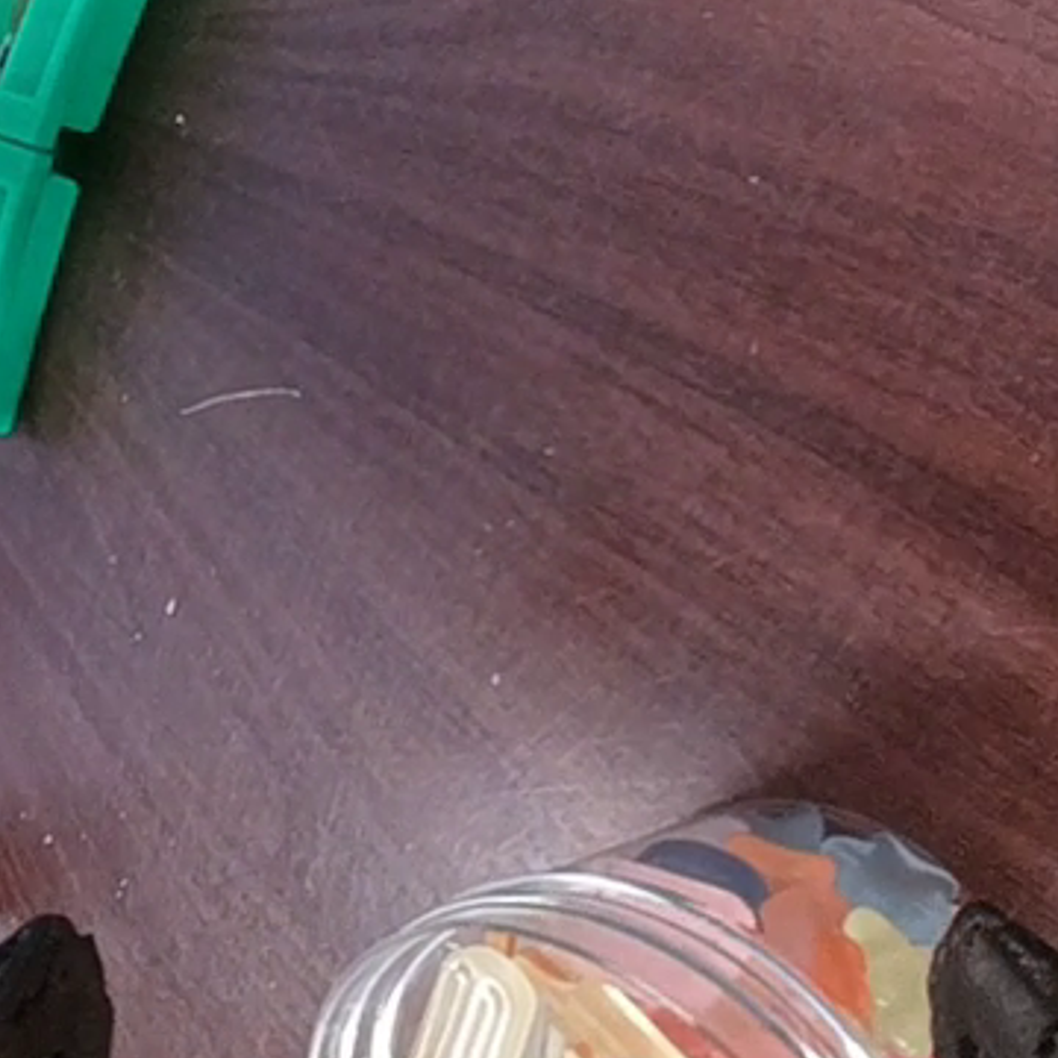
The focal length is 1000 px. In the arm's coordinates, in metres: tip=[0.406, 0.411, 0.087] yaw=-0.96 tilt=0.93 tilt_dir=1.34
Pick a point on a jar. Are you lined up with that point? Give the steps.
Jar: at (700, 991)
Going straight down, the gripper lands at: (540, 973)
Offset right in the picture ≈ 0.017 m
Offset up in the picture ≈ 0.000 m
Picture right, in the arm's axes = (cos(yaw), sin(yaw)) = (cos(-0.96), sin(-0.96)) = (0.574, -0.819)
Picture up, in the arm's axes = (-sin(yaw), cos(yaw)) = (0.819, 0.574)
Move = offset right × picture right + offset up × picture up = 0.017 × (0.574, -0.819) + 0.000 × (0.819, 0.574) = (0.010, -0.014) m
Target = tip + move = (0.406, 0.411) + (0.010, -0.014) = (0.416, 0.397) m
Length of the move = √(0.010² + (-0.014)²) = 0.017 m
Lined up (within 0.02 m)? 0.017 < 0.02, so yes
